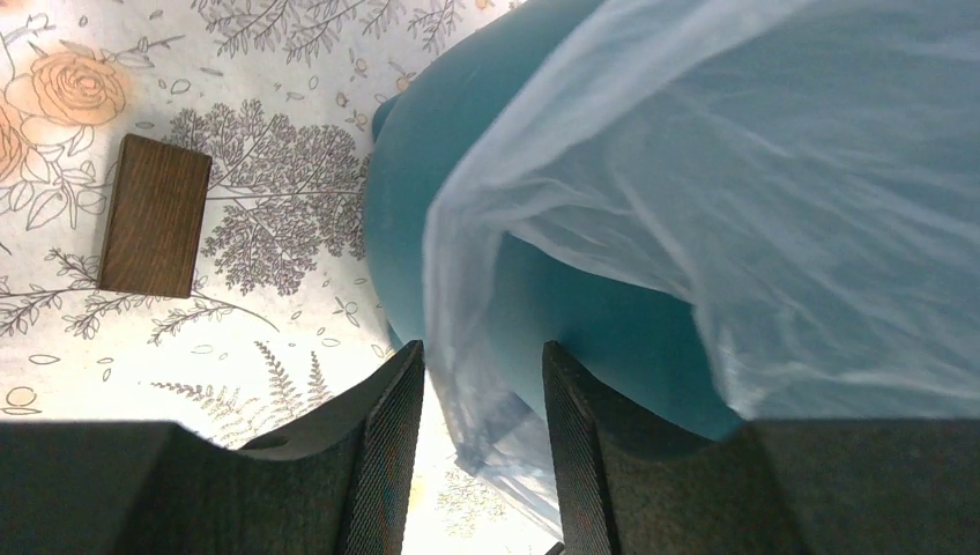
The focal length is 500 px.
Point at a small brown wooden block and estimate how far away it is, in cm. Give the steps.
Position in the image: (161, 172)
Opposite edges: (143, 294), (166, 144)
Size in pixels = √((166 − 143)² + (294 − 144)²) = 152 px
Physical size ≈ 5.9 cm
Distance from the camera = focal length × physical size / size in pixels = 500 × 5.9 / 152 = 19.4 cm
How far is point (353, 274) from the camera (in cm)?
26.4
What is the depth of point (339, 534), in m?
0.06
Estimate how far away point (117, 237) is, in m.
0.18
